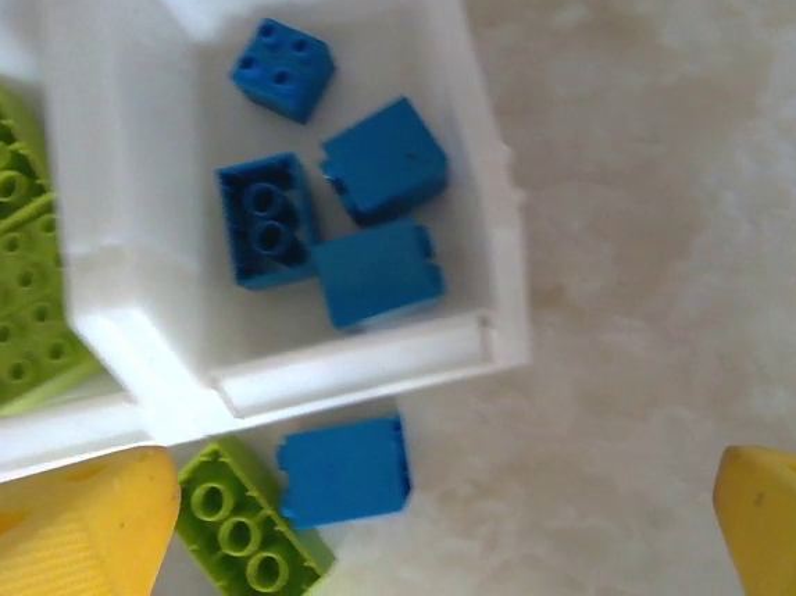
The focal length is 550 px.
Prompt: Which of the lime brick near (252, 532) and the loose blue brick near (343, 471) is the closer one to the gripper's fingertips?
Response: The loose blue brick.

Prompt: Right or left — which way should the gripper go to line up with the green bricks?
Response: Left.

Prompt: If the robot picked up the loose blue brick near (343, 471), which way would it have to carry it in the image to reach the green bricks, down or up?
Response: Up.

